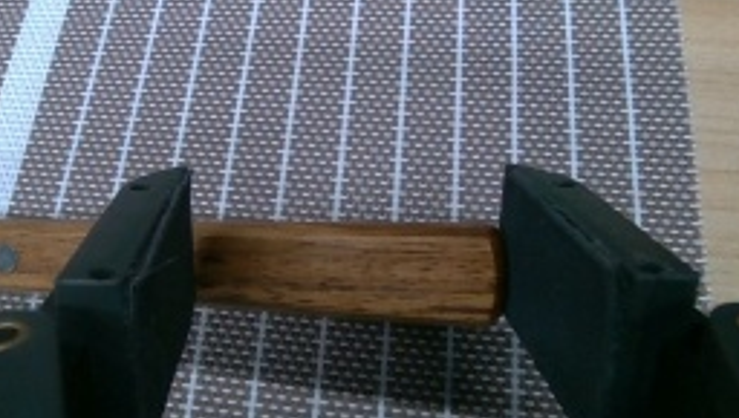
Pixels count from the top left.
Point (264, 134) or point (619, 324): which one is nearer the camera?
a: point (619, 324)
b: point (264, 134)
a
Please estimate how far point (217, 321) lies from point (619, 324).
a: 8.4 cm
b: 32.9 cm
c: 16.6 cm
a
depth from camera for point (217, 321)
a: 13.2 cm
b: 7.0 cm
a
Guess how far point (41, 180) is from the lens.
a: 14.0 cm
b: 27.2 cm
a
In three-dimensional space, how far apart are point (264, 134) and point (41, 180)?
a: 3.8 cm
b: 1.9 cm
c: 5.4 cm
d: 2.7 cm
c
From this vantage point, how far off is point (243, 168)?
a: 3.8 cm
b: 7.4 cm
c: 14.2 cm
c
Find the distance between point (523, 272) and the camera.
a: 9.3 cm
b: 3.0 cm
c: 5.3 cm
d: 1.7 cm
a
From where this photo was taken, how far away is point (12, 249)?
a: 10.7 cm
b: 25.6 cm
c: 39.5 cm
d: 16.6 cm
a
